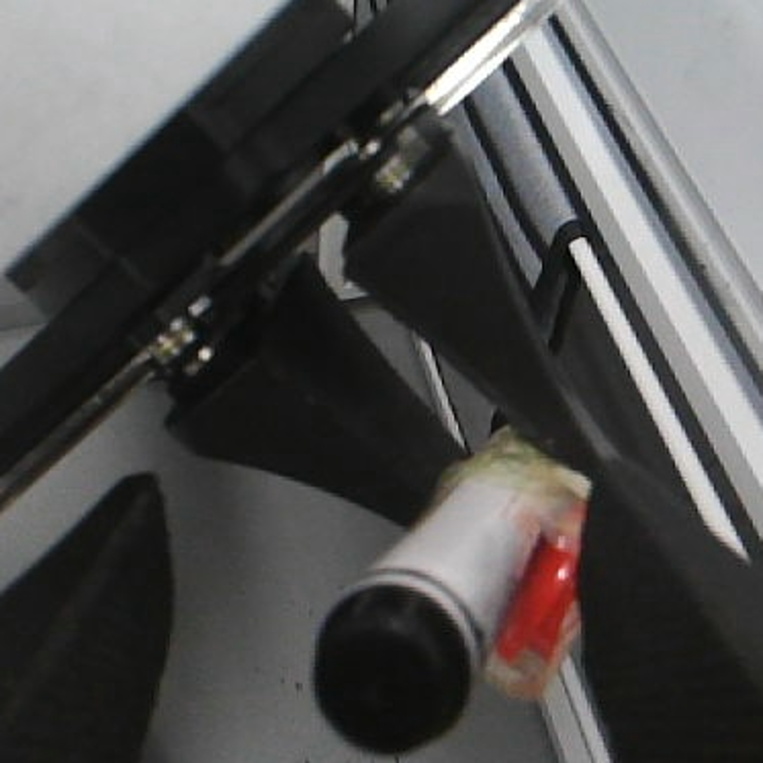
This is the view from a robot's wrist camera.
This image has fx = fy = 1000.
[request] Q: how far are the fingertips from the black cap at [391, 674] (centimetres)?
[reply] 2.3cm
